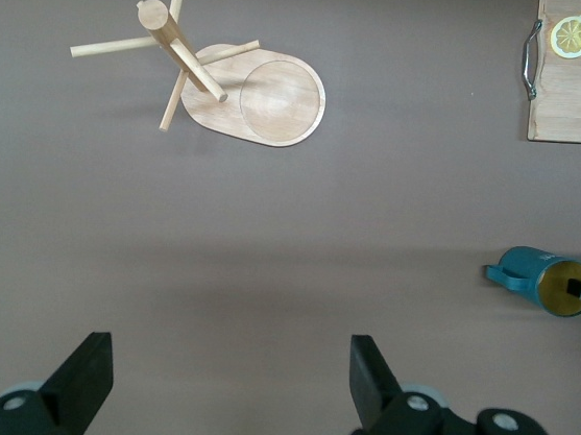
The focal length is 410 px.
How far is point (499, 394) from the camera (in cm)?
64.6
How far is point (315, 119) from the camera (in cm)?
60.5
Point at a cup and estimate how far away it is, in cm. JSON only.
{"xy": [537, 273], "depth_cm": 54.9}
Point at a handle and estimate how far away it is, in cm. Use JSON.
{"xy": [516, 284], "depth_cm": 56.8}
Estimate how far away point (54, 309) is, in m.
0.63
